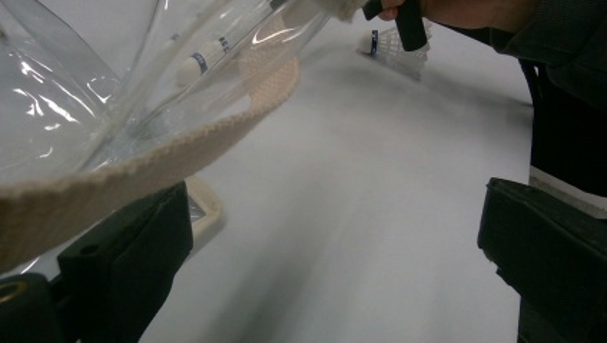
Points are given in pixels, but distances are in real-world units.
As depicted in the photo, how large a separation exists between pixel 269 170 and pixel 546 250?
160 mm

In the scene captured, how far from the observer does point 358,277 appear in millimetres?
169

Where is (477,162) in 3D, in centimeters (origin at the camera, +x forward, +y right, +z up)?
(27.2, 15.3, 0.9)

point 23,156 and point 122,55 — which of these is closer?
point 23,156

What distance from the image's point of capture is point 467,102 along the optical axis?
0.347m

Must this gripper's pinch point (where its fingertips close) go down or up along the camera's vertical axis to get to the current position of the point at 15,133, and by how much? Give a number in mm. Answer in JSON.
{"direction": "up", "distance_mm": 30}

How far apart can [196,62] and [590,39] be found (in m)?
0.356

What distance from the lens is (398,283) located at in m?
0.172

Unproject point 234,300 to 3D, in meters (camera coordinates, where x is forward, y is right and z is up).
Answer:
(0.145, -0.033, -0.061)

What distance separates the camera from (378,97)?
30.8cm

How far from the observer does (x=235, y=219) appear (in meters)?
0.176

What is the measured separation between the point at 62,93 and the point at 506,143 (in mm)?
379

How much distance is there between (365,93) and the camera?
307mm

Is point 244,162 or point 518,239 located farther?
point 244,162

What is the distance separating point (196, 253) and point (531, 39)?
35.7 centimetres

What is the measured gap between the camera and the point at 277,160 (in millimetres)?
216

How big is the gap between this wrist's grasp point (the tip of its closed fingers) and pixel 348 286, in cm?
7.4

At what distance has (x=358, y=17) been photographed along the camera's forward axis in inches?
17.61

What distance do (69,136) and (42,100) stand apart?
4.2 centimetres

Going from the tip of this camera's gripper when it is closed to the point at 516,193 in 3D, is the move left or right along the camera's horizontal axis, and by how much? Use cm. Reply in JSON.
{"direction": "right", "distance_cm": 4.4}

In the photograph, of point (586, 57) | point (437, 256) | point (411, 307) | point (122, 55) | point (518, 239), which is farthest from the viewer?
point (586, 57)

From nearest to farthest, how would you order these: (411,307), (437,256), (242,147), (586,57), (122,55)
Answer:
(411,307)
(437,256)
(242,147)
(122,55)
(586,57)

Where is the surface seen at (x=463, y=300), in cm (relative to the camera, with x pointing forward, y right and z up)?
(17.3, 8.9, -7.3)

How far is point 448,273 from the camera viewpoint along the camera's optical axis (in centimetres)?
18.4

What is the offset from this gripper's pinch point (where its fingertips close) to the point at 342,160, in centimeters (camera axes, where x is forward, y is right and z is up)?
(11.8, 1.9, 1.6)

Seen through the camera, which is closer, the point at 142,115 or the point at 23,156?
the point at 23,156

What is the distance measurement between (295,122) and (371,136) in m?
0.065
